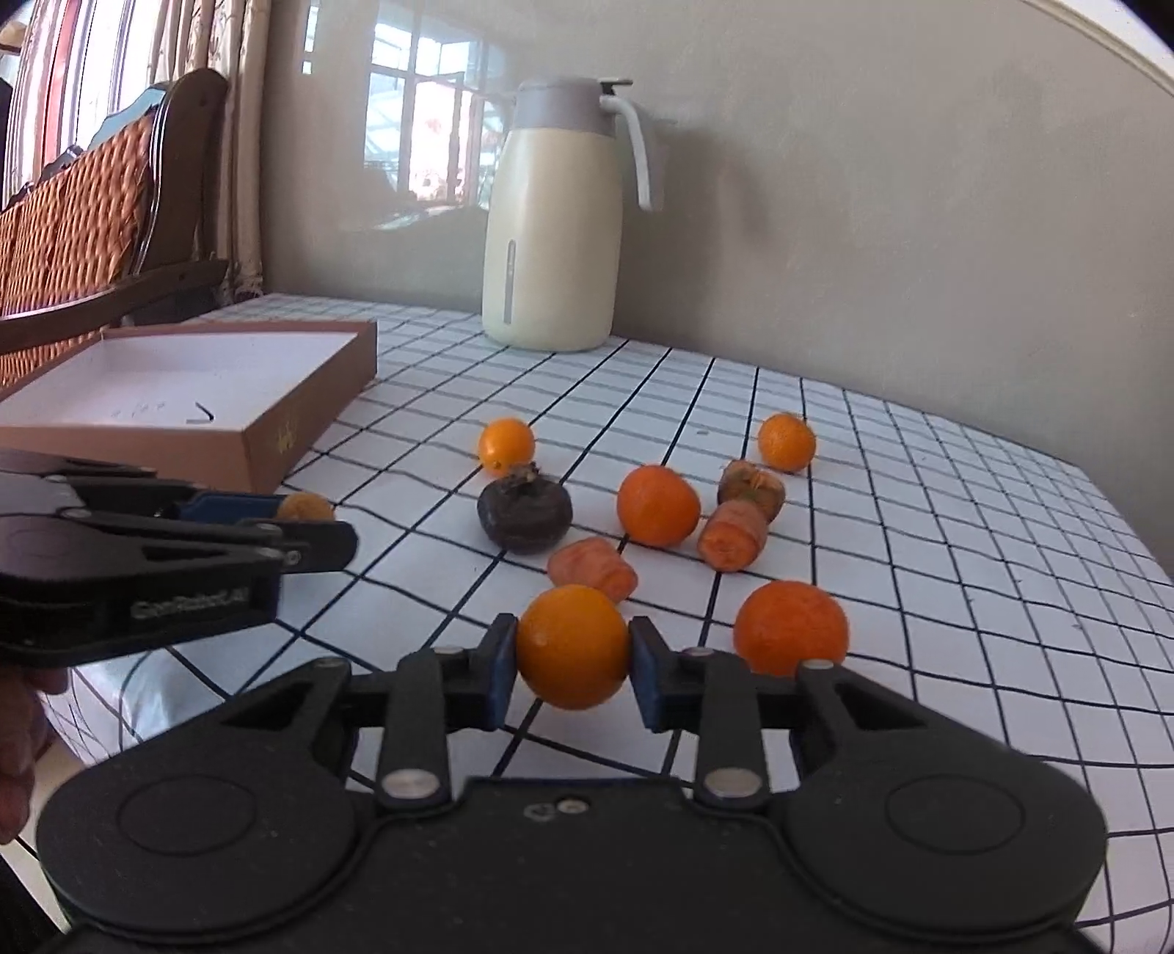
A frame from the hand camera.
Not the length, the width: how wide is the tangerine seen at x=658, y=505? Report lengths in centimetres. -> 3.9 cm
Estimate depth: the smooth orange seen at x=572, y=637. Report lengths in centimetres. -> 12.4 cm
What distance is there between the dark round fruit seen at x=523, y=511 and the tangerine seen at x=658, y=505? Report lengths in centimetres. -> 6.1 cm
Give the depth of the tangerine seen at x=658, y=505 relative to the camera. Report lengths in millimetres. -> 249 mm
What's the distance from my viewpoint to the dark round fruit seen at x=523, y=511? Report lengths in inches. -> 9.6 in
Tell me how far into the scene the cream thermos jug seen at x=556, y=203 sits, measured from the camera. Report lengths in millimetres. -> 447 mm
